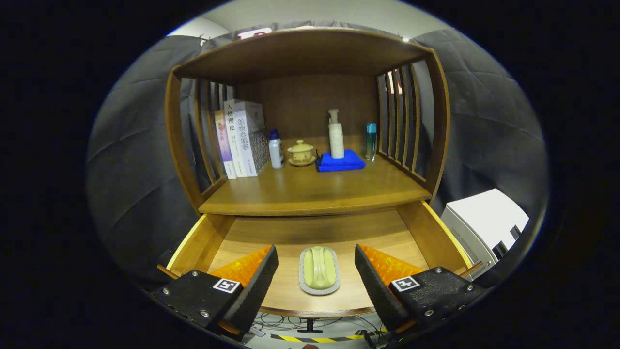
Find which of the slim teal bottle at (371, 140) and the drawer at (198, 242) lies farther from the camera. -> Probably the slim teal bottle.
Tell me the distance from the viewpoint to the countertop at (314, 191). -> Roughly 35.1 cm from the viewpoint.
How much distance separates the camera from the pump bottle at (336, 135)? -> That's 49.4 cm.
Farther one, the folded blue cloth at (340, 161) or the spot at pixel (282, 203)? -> The folded blue cloth at (340, 161), I'd say.
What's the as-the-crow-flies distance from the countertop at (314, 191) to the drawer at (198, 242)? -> Around 29.8 cm, point to point.
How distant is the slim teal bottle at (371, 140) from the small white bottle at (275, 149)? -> Just about 31.4 cm.
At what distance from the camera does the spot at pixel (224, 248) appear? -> Maybe 31.9 cm.
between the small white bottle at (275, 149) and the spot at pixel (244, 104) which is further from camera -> The small white bottle at (275, 149) is the farther one.
